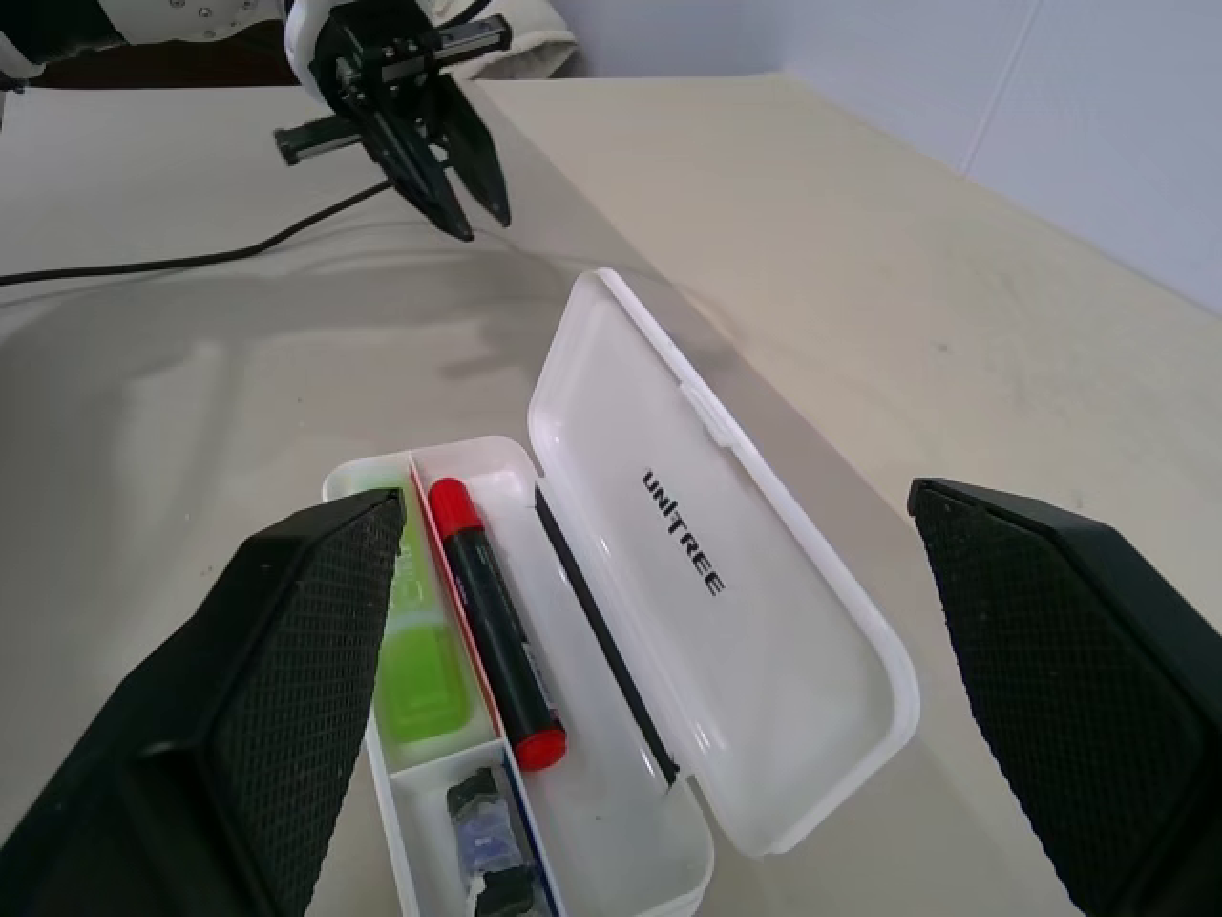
- How far does the green highlighter lie from the point of view of this shot? No need to be exact. Say it as you would aloud.
- Twenty-five centimetres
- Give an estimate of the distance between the green highlighter at (x=422, y=702) and the red marker at (x=527, y=711). No need to be exact. Say it as you would aloud.
- Four centimetres
- Find the distance between the red marker and the camera. No need to be exact. Say it as you would aloud.
- Twenty-five centimetres
